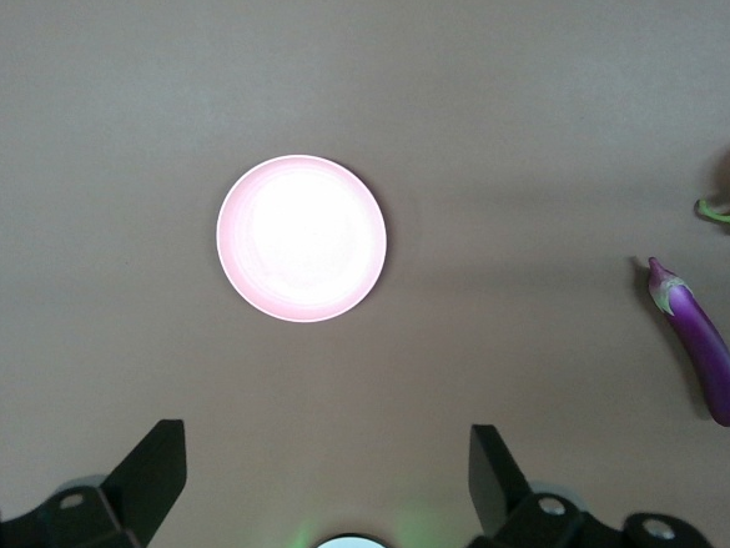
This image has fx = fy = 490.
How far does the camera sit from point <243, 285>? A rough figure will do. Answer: About 580 millimeters.
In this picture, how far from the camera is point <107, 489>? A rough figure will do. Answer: 115 millimeters, roughly.
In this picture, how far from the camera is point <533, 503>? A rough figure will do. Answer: About 108 millimeters.
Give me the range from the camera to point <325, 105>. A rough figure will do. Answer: Point <325, 105> sits about 545 millimeters away.
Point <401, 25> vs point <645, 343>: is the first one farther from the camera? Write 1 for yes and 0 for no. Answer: 0
